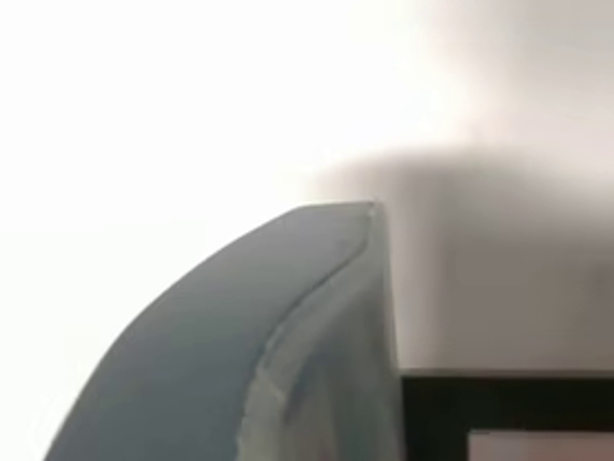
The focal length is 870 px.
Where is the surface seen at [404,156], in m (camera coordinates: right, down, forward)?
(0.021, -0.015, 0.182)

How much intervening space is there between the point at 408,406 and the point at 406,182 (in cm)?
5.9

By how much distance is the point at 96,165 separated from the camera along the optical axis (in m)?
0.196

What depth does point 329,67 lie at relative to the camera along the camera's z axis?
177 millimetres

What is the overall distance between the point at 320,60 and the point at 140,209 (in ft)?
0.178

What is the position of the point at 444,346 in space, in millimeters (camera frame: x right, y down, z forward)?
(33, 27, 201)

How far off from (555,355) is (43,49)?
130mm

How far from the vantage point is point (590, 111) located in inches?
6.74

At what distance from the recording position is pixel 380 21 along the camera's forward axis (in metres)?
0.172

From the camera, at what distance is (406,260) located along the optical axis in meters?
0.193

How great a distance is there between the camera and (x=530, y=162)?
178 mm

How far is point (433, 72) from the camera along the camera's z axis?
17.4cm

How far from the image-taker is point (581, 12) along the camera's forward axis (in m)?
0.164

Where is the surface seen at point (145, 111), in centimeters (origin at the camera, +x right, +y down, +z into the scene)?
(-3.4, -2.5, 18.9)

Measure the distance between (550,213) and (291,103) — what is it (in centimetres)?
5.9

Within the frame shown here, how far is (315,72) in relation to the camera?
0.178 meters

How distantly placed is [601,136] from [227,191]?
0.080 m
